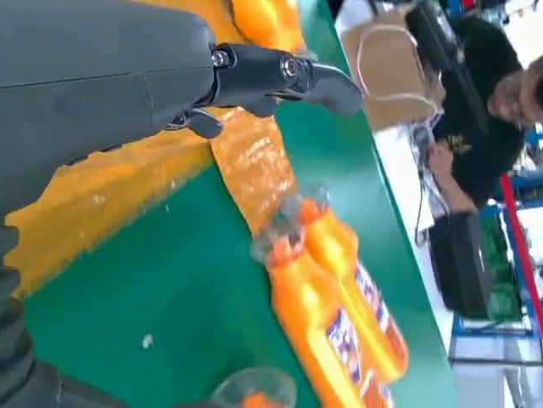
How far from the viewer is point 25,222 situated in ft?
0.772

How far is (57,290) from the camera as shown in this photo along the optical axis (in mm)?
243

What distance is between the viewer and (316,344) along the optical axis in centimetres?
37.4

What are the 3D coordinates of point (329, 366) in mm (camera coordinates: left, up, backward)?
(-61, -170, -379)

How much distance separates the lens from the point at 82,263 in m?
0.259

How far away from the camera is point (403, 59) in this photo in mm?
658

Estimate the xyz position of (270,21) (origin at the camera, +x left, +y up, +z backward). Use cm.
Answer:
(0.2, 21.2, -42.8)

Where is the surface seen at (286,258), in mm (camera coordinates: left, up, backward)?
(-15, -56, -371)

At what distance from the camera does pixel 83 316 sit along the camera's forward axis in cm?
25.2

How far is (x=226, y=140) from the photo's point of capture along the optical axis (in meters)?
0.398

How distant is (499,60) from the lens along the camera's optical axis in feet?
3.387

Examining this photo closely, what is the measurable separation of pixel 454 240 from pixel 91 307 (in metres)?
0.914

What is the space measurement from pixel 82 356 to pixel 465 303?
0.963 m

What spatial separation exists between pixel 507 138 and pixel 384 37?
0.637 m

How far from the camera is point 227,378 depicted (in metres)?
0.335
